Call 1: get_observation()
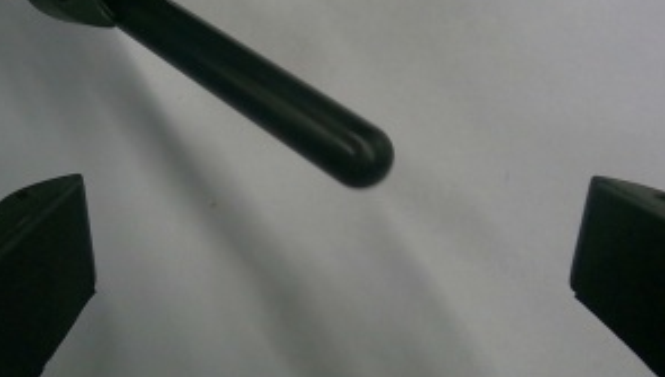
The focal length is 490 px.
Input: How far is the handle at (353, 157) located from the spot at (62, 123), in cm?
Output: 11.5 cm
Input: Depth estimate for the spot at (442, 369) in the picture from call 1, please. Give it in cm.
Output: 14.2 cm
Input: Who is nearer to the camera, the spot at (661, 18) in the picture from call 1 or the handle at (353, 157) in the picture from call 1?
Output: the handle at (353, 157) in the picture from call 1
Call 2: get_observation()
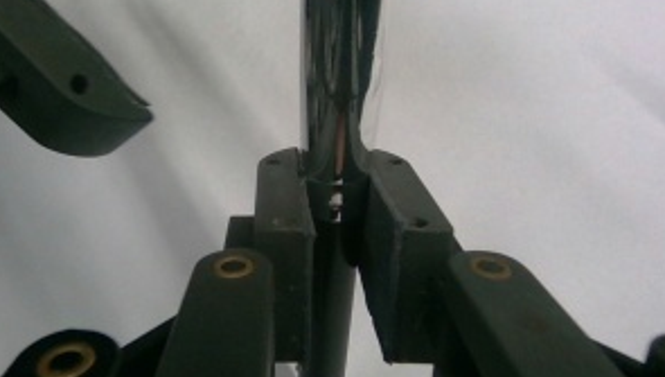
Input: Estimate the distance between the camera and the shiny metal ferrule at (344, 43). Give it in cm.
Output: 7.1 cm
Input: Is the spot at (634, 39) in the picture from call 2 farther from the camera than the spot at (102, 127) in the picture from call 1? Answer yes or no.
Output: yes
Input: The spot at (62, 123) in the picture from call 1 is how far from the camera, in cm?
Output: 15.2 cm
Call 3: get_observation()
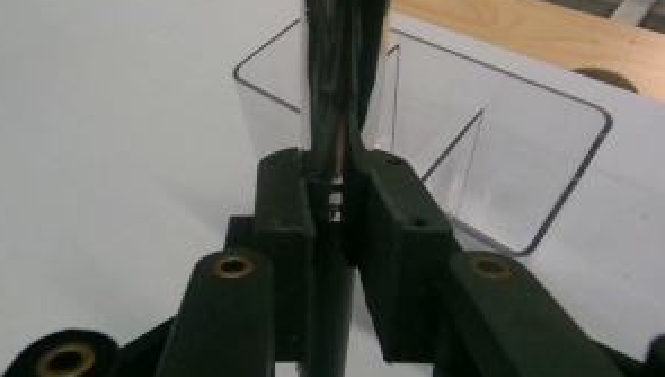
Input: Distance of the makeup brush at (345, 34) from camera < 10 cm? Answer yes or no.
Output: yes
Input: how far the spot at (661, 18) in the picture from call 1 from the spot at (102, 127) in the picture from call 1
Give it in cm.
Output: 19.8 cm
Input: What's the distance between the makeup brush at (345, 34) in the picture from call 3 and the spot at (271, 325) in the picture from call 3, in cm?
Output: 4.6 cm
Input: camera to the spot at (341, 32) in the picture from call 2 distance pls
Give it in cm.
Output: 7.0 cm
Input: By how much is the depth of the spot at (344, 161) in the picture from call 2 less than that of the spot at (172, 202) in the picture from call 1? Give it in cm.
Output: 6.1 cm
